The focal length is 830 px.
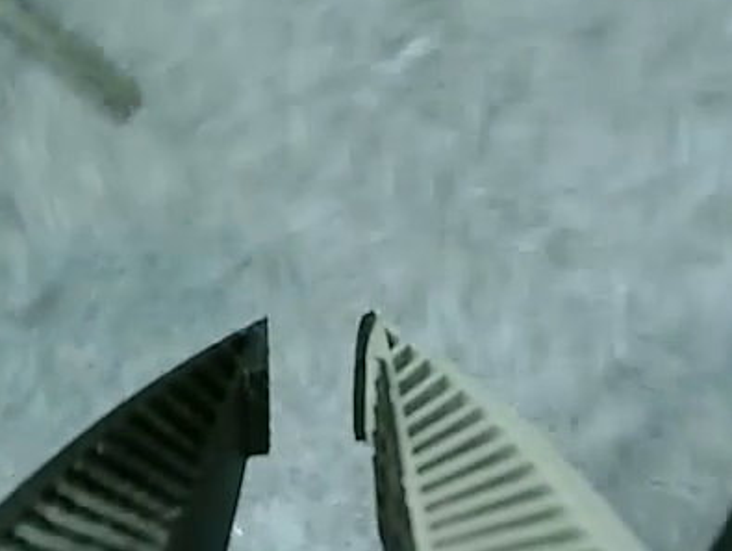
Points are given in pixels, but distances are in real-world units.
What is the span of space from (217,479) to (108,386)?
9.3 centimetres

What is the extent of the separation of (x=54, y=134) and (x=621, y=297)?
11.8cm

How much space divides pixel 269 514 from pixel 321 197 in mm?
77

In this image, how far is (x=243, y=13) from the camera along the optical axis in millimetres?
154

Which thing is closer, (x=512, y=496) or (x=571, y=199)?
(x=512, y=496)

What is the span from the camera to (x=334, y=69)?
0.508 ft

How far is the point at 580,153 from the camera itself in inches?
6.14

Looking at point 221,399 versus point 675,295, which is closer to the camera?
point 221,399

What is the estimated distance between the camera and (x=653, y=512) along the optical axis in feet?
0.594

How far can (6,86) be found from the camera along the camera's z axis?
0.166 m

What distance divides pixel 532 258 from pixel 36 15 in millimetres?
109

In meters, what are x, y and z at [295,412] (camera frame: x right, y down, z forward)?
(-0.015, 0.030, 0.184)

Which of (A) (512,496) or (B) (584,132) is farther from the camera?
(B) (584,132)

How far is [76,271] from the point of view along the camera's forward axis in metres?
0.179

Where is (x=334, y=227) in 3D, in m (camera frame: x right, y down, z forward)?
(-0.006, -0.010, 0.167)

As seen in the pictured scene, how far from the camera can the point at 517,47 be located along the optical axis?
0.492ft

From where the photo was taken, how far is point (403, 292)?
17.0cm

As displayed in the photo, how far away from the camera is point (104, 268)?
178 millimetres

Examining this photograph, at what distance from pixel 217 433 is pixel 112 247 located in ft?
0.271

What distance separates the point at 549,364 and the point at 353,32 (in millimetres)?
76

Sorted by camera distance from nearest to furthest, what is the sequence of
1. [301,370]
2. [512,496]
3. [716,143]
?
[512,496] < [716,143] < [301,370]

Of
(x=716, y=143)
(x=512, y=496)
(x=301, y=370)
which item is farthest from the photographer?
(x=301, y=370)

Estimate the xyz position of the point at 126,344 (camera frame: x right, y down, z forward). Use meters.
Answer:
(-0.053, 0.015, 0.184)
